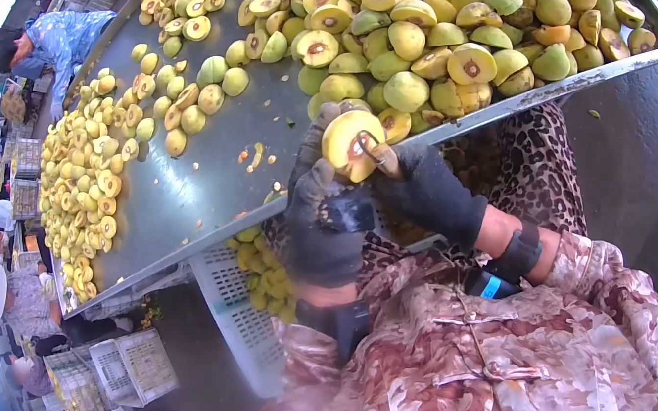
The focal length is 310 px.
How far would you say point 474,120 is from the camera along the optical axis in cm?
36.2

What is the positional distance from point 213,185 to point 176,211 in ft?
0.442

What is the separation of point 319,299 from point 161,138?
23.57 inches

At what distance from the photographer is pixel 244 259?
2.963 ft

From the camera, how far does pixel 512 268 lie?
0.256 metres

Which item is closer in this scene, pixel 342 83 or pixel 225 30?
pixel 342 83

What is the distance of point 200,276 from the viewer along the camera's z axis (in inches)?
30.23

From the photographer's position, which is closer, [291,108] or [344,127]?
[344,127]

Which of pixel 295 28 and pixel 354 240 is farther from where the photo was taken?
pixel 295 28

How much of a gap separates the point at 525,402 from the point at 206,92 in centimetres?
66.4

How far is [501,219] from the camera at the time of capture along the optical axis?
0.258m

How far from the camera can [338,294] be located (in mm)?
313

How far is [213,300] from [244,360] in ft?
0.614

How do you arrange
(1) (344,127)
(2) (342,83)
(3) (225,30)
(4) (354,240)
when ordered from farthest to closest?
(3) (225,30)
(2) (342,83)
(4) (354,240)
(1) (344,127)

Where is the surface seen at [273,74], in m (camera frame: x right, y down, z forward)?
(-0.108, -0.252, 0.541)

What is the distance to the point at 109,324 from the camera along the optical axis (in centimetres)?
123.4

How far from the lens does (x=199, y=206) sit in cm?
60.4

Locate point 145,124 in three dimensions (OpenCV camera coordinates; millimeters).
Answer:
(-475, -213, 662)

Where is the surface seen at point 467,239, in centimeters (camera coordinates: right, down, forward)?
(12.8, 3.0, 26.1)

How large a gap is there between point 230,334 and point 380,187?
0.657 m

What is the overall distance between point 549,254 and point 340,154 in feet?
0.748

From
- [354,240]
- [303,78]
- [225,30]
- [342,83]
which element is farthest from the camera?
[225,30]

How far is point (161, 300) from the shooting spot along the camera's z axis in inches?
44.31
